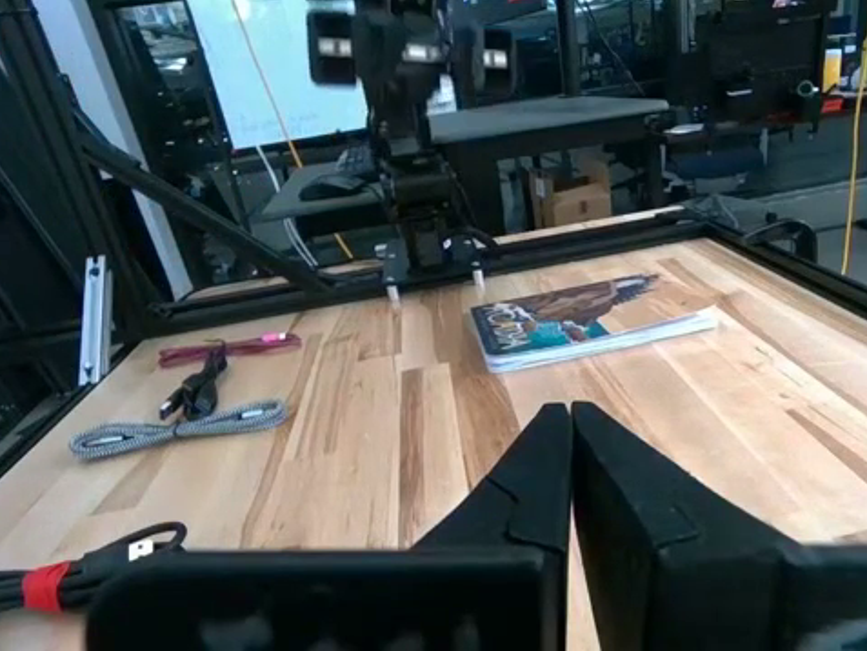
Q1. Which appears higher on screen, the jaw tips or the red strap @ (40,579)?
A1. the jaw tips

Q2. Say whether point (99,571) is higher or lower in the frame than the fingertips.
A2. lower

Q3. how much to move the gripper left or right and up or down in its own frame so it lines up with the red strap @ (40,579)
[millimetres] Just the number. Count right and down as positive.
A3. -261, 177

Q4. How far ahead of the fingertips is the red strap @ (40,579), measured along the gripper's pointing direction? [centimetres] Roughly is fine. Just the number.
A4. 14

